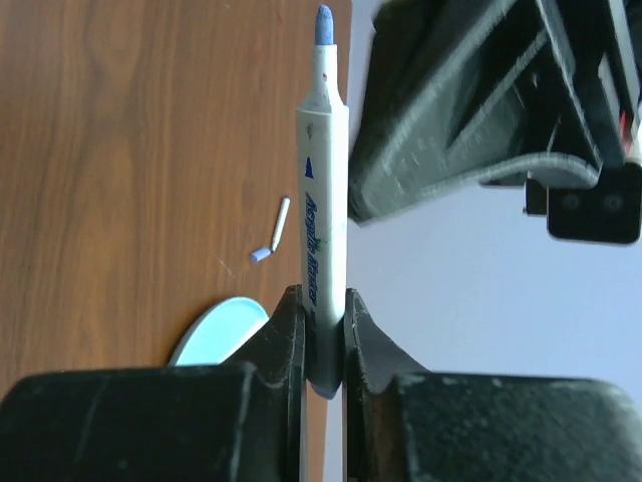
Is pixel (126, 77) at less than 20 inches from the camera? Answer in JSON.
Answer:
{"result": true}
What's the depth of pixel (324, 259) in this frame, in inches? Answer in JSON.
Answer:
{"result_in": 4.1}
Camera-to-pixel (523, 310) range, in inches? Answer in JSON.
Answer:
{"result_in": 25.8}
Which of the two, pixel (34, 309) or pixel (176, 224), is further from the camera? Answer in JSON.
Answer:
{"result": "pixel (176, 224)"}
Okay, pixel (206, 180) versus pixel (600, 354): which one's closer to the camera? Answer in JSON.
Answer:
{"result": "pixel (206, 180)"}
